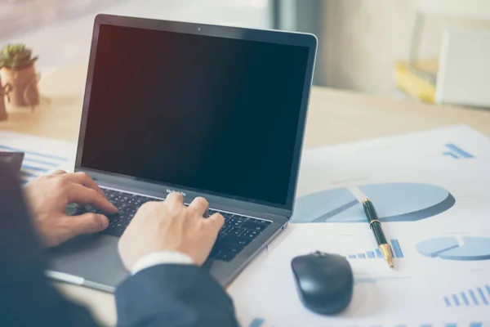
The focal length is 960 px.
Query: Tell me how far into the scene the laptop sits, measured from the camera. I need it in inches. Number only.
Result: 48.4
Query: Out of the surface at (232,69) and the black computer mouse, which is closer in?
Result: black computer mouse
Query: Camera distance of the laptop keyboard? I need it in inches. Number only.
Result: 44.0
